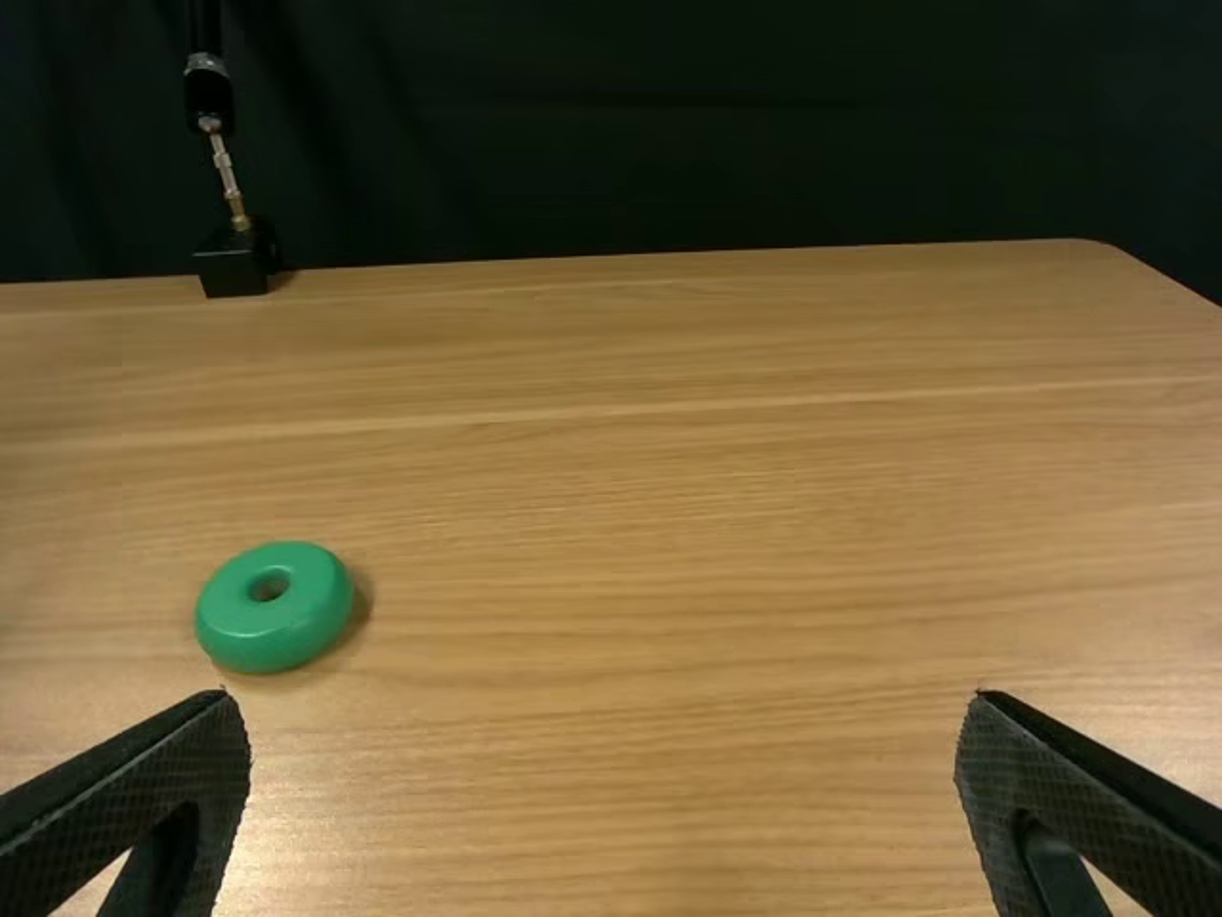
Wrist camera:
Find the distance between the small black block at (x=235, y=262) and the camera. Around 54.3 centimeters.
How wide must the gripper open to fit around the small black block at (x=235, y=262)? Maybe 6.4 centimeters.
